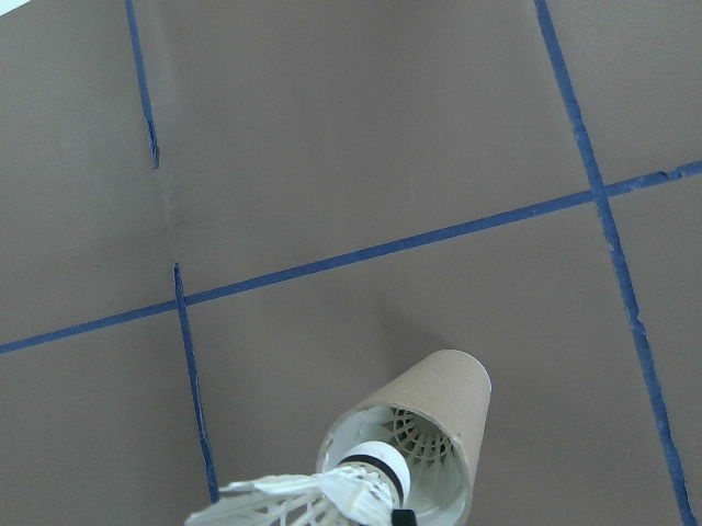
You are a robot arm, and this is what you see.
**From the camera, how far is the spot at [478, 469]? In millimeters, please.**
425 mm

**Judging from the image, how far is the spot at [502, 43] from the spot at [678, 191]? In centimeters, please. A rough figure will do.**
19 cm

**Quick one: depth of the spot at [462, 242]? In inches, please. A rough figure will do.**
17 in

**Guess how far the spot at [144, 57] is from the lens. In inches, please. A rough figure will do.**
22 in

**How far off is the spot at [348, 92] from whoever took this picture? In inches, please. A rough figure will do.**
19 in

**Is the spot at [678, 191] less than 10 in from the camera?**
no

